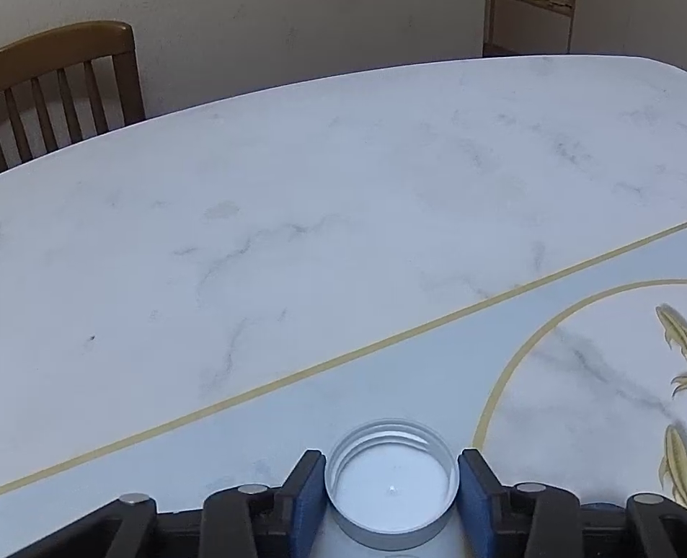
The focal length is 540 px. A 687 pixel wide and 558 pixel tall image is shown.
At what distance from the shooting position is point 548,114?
1.281 feet

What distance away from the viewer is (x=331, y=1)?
106.6 centimetres

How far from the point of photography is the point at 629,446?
16.6 centimetres

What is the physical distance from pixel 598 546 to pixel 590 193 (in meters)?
0.256

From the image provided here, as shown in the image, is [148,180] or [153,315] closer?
[153,315]

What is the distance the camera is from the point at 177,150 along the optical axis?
0.366m

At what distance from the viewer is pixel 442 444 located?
0.502 feet

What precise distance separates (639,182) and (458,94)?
0.170 metres

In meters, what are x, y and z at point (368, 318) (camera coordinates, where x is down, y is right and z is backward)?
(0.016, 0.010, -0.225)

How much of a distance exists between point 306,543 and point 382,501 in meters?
0.042

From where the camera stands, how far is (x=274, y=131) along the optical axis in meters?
0.376

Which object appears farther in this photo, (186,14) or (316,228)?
(186,14)

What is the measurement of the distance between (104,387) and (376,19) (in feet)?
3.755

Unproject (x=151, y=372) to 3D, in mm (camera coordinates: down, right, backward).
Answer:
(37, -79, -209)

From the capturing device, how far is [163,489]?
16.8 centimetres

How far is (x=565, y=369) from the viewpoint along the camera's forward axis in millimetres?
196

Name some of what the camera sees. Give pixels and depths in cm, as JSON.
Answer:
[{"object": "white cap", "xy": [392, 483], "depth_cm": 15.0}]

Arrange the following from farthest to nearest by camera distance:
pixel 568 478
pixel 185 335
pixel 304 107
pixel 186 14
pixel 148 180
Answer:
pixel 186 14, pixel 304 107, pixel 148 180, pixel 185 335, pixel 568 478
